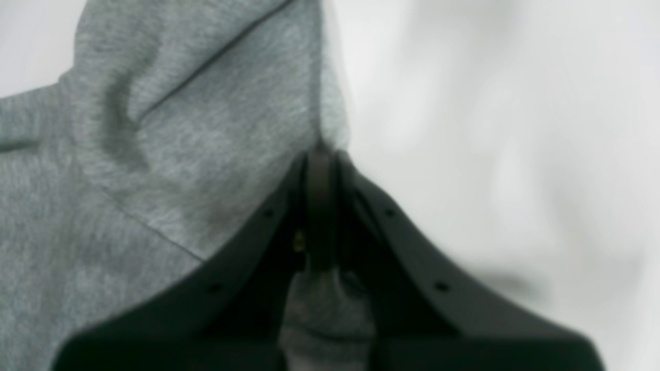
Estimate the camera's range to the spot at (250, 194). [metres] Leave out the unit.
0.118
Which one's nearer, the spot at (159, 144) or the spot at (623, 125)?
spot at (623, 125)
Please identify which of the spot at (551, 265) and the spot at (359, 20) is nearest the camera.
spot at (551, 265)
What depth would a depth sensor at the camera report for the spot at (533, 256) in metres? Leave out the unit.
0.099
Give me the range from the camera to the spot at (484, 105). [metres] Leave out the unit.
0.108
